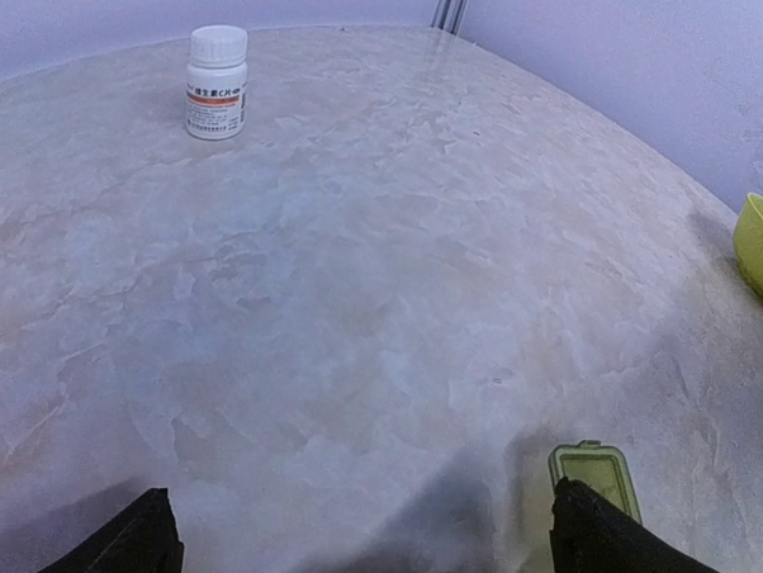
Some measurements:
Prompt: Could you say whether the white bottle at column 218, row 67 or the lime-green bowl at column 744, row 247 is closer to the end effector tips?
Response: the white bottle

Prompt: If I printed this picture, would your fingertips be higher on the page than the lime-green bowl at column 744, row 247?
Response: no

